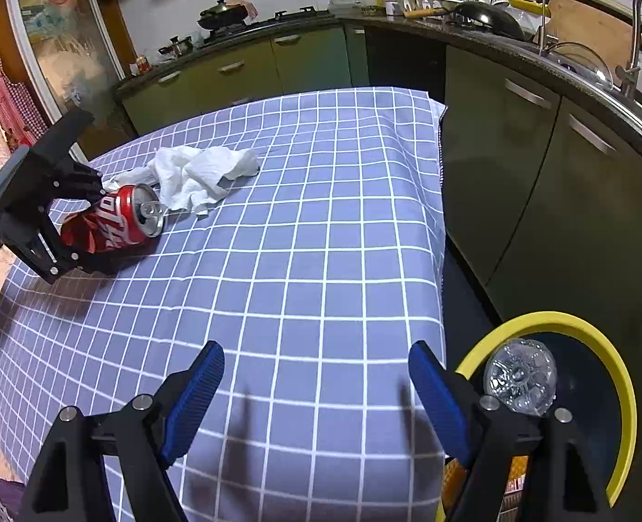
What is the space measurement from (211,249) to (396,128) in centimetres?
26.3

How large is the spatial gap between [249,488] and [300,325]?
0.106m

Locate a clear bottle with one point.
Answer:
(522, 376)

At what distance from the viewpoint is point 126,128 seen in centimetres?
117.7

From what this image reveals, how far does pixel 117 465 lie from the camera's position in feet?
0.395

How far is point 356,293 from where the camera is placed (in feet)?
0.600

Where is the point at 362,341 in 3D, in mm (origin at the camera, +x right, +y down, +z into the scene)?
(25, 48, 162)

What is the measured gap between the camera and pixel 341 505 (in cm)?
10.5

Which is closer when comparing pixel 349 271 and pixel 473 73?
pixel 349 271

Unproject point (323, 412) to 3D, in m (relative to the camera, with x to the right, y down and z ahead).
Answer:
(0.001, 0.083, 0.139)

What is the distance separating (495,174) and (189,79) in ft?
4.807

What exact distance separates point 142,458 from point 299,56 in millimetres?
1637

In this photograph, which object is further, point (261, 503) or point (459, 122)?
point (459, 122)

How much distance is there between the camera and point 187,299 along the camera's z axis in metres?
0.200

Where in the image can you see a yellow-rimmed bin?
[614, 363]

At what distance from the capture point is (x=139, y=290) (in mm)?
215

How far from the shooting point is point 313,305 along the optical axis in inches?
7.17

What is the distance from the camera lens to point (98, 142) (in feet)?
3.005

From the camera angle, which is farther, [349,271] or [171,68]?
[171,68]
